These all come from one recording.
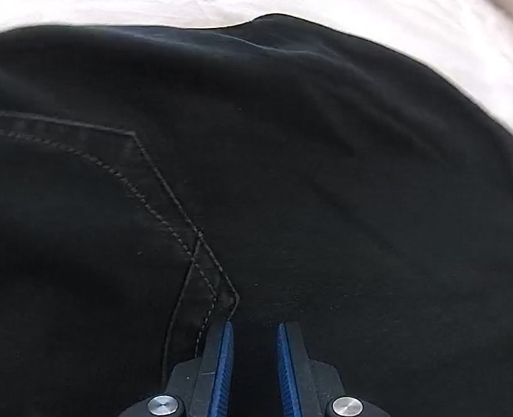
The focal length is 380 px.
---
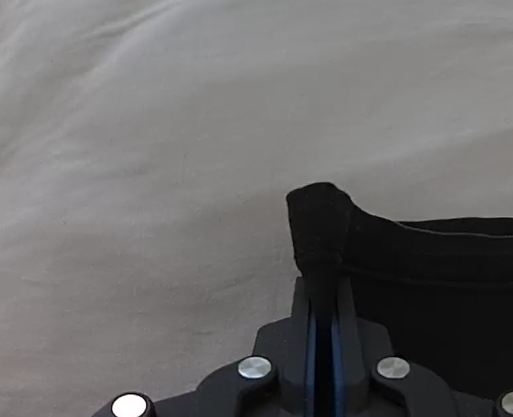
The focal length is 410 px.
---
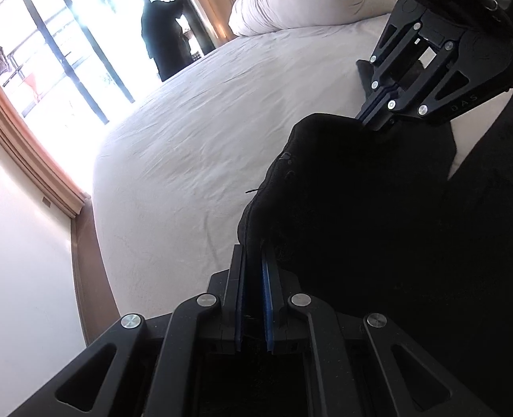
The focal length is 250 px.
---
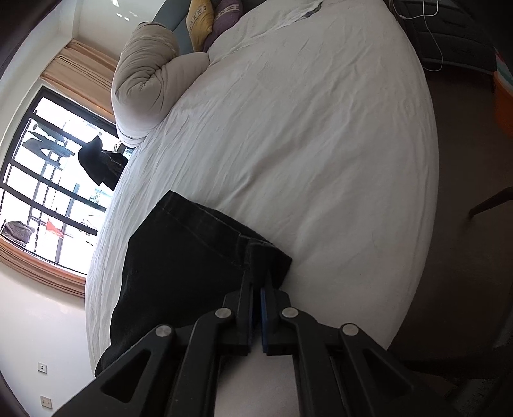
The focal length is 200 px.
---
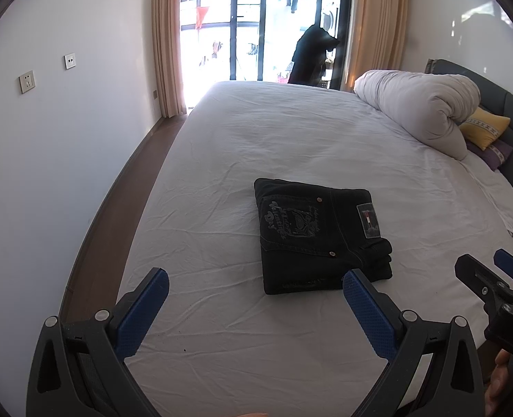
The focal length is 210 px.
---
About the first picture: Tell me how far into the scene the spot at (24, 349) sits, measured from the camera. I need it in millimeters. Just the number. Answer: 106
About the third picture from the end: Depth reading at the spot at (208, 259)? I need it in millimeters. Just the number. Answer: 273
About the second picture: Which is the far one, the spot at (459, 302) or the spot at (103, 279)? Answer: spot at (103, 279)
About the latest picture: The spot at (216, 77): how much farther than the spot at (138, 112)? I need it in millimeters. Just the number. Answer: 728
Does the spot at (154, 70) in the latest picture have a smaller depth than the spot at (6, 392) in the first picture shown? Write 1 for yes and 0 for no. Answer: 0
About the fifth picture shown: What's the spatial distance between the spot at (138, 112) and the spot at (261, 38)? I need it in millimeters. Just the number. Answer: 1621
